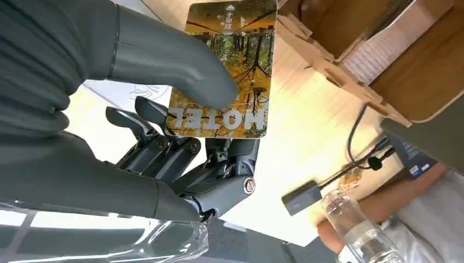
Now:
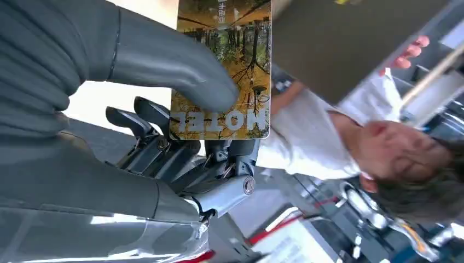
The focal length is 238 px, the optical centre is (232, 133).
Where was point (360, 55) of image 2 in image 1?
out of view
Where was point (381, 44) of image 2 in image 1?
out of view
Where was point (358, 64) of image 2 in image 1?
out of view
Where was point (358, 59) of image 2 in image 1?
out of view
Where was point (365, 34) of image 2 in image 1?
out of view
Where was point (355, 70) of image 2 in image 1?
out of view
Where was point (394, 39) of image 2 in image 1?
out of view
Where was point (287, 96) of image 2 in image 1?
[422, 182]
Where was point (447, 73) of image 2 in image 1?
out of view
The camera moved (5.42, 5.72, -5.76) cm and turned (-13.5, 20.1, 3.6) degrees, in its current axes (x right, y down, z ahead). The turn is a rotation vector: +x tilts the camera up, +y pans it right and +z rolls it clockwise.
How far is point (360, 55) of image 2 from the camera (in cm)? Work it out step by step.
In image 1: out of view, so can't triangulate
Depth ≈ 32.7 cm
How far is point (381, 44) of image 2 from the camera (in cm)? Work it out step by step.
In image 1: out of view, so can't triangulate
Depth ≈ 31.7 cm
